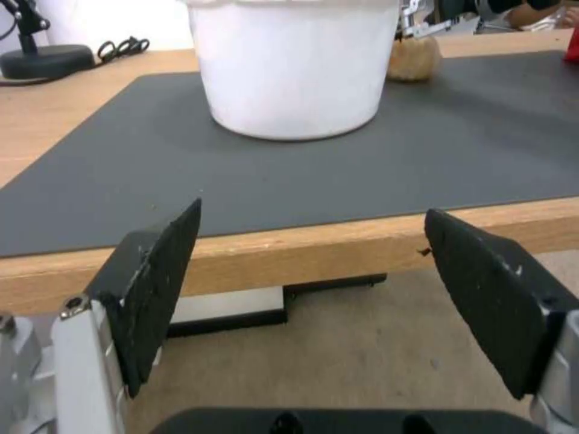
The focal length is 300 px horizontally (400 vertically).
farther from camera: the point at 222,370 or the bowl at 295,65?
point at 222,370

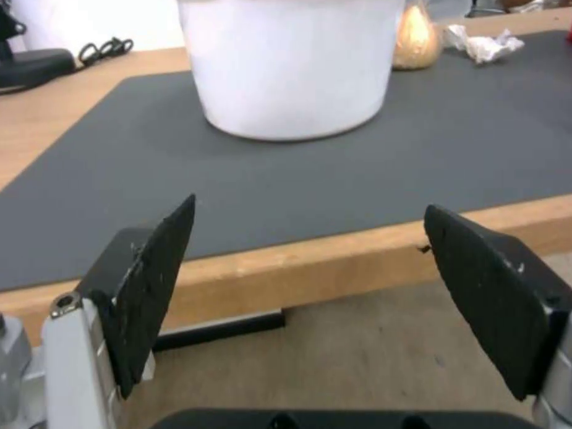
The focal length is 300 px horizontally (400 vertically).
farther from camera: the bowl at 292,59 or the point at 378,222?
bowl at 292,59

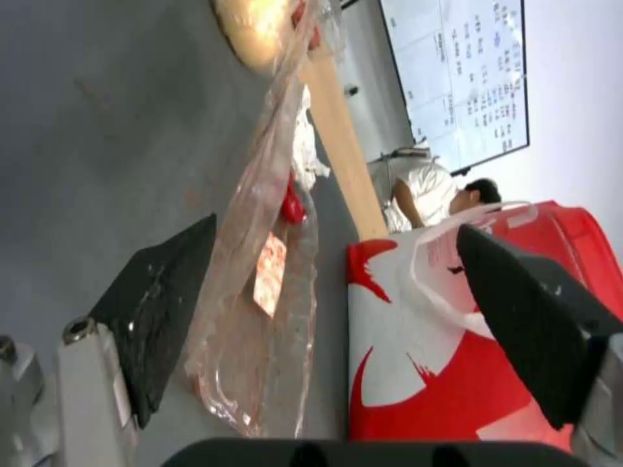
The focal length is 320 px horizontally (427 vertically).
farther from camera: the point at 117,21 or the point at 603,128?
point at 603,128

